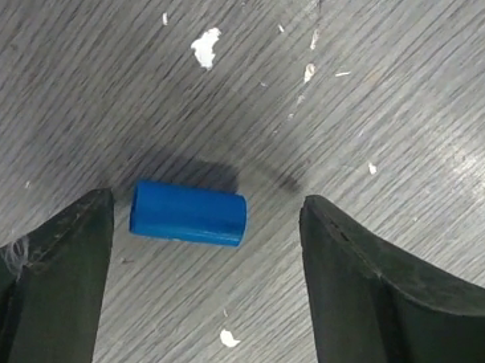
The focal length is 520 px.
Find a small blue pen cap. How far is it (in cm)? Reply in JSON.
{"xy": [168, 211], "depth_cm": 14.1}
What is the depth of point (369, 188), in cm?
15.8
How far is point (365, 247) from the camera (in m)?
0.100
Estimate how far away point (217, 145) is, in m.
0.145
